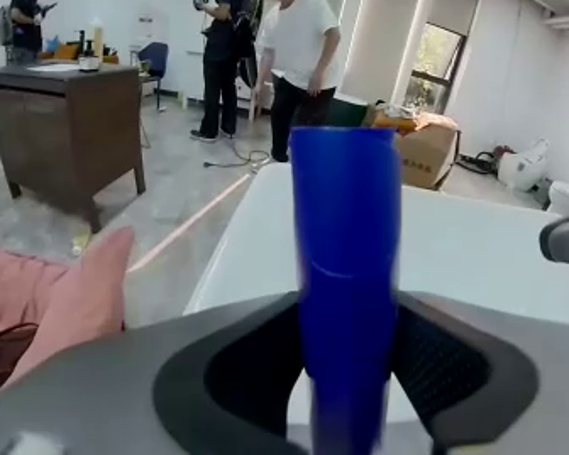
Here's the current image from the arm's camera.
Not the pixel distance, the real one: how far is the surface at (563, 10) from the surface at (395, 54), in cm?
279 cm
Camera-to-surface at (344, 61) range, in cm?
286 cm
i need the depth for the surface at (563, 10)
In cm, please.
136 cm
